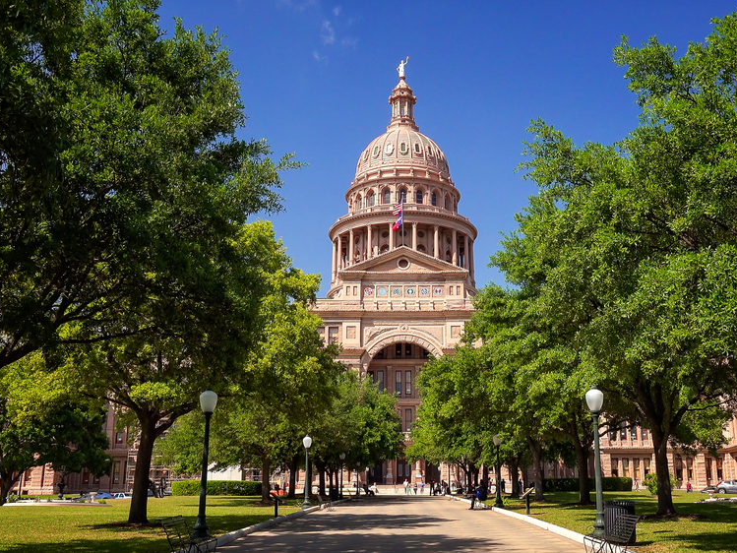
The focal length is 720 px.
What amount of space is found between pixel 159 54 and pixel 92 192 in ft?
16.5

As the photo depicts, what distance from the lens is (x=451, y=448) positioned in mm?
53683

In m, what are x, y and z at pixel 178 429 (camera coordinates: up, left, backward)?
(-11.56, 14.30, -55.21)

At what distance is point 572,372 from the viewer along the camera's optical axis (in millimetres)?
21315

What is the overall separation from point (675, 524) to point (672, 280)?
41.6ft

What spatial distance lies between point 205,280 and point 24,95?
19.9 ft

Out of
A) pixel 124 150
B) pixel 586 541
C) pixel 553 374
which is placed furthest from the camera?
pixel 553 374

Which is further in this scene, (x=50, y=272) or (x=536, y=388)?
(x=536, y=388)

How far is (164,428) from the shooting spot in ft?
90.1

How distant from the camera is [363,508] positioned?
41039 mm

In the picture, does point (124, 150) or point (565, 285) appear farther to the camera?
point (565, 285)

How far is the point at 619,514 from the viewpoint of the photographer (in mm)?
15465

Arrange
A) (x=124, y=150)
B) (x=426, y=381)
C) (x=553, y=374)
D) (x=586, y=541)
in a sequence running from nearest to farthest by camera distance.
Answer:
(x=124, y=150)
(x=586, y=541)
(x=553, y=374)
(x=426, y=381)

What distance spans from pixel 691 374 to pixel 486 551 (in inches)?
410

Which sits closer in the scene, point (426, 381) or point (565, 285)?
point (565, 285)

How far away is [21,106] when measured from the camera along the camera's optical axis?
9708 mm

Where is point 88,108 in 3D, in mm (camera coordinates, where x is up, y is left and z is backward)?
(3226, 5380, -14149)

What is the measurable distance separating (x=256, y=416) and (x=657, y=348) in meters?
31.6

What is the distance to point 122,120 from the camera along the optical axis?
14.5m

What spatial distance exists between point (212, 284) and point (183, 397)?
8.86 metres

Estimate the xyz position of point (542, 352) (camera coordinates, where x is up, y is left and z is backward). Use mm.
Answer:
(-2352, -5371, -21933)

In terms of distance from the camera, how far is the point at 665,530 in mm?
20431

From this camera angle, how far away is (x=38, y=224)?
45.0 feet
